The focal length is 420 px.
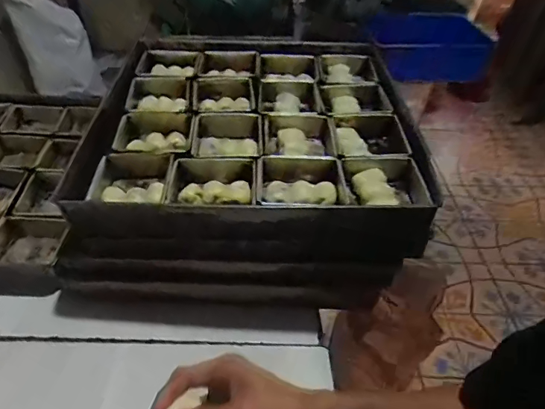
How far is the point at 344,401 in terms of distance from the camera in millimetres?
360

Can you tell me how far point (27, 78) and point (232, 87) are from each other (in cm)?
207.6

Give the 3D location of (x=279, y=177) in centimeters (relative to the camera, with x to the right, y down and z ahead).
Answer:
(1.0, -3.7, 58.7)

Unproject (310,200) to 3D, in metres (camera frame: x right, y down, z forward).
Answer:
(0.047, -0.005, 0.537)

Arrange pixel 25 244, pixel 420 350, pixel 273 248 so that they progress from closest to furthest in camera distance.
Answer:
pixel 273 248, pixel 25 244, pixel 420 350

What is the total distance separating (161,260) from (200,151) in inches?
7.02

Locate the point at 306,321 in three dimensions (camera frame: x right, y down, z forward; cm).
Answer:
(5.0, 17.3, 63.7)

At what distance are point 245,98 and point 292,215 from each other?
32.9cm

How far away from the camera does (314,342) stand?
601 mm

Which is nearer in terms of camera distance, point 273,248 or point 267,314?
point 273,248

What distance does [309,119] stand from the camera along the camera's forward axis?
64.5cm

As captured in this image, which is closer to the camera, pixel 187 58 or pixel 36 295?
pixel 36 295

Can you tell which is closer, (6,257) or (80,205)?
(80,205)

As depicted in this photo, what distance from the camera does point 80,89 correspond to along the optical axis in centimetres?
238.9

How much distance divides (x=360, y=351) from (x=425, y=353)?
163mm

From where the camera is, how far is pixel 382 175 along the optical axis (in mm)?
577

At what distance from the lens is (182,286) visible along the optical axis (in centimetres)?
58.5

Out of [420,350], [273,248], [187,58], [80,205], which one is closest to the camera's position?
[80,205]

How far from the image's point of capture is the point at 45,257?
645mm

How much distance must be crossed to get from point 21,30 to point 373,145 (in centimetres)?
221.3

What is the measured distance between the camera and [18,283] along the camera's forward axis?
0.597 m

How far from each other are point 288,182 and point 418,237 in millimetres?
177

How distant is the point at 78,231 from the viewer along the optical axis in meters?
0.520
